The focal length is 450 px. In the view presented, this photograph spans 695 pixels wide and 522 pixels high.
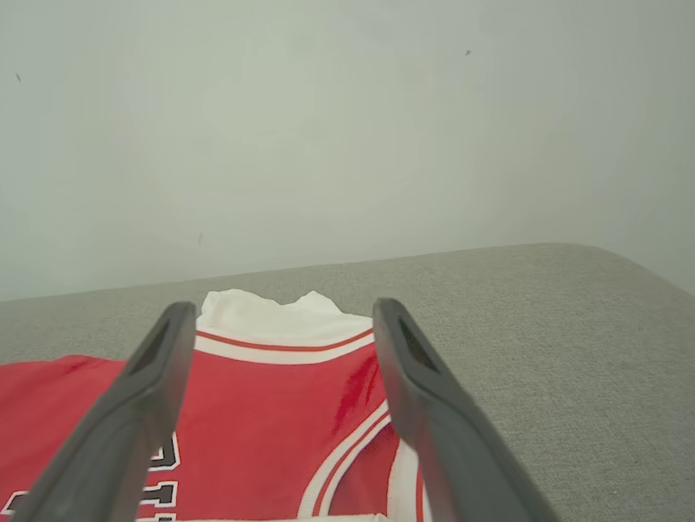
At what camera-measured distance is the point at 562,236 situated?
676 mm

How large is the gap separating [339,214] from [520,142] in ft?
0.83

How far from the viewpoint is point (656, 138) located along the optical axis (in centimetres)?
63.9

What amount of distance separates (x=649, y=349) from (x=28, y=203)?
0.73 m

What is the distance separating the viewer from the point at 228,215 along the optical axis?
629 millimetres

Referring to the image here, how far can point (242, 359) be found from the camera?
29.7 centimetres

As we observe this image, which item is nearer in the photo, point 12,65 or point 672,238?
point 12,65

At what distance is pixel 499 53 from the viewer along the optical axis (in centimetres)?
58.8

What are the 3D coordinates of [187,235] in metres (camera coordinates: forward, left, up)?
(0.635, 0.231, 0.037)

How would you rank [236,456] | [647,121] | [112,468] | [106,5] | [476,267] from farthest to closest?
[647,121]
[106,5]
[476,267]
[236,456]
[112,468]

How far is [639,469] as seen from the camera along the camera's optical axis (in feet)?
0.76

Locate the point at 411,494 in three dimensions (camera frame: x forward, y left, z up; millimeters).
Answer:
(221, -33, -118)

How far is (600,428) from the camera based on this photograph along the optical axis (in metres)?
0.26

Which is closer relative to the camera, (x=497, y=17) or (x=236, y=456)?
(x=236, y=456)

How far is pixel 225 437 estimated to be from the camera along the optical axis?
24.2cm

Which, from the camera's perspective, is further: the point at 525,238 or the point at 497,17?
the point at 525,238

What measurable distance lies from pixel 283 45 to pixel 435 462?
1.907 feet

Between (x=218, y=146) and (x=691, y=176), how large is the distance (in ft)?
2.11

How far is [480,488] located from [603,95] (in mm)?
673

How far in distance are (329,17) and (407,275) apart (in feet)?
1.09

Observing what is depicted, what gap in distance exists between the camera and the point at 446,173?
633 millimetres

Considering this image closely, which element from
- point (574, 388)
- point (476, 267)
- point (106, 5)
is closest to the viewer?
point (574, 388)

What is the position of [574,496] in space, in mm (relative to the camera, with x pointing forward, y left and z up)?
(220, -112, -115)
